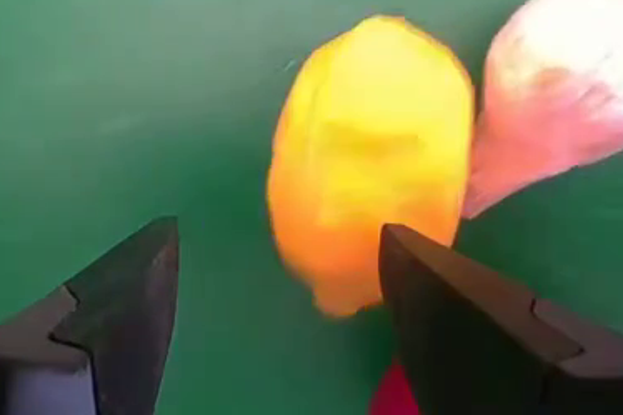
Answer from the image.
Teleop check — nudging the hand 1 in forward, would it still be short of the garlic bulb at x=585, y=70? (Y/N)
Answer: N.
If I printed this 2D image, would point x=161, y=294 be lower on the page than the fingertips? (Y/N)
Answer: Y.
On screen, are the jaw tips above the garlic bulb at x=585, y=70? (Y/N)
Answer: N.
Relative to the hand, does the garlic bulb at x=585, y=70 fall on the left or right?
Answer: Right, I think.
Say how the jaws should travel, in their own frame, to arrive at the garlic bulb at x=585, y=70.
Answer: It's 2.5 in to the right, 1.2 in up and 0.6 in forward in the gripper's frame.
